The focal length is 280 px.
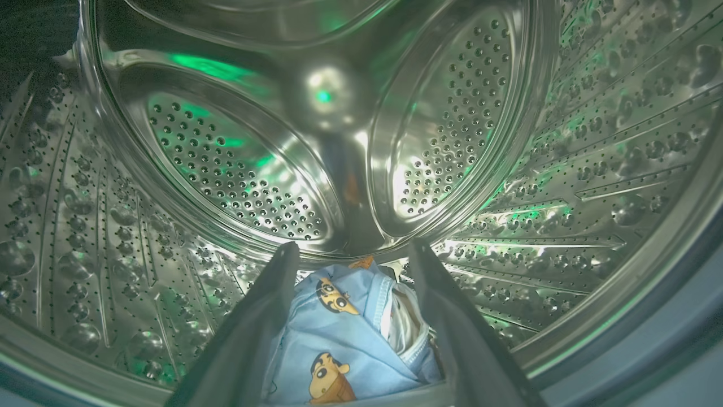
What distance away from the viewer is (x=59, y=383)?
0.11 m

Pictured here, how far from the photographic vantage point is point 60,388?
0.11 meters
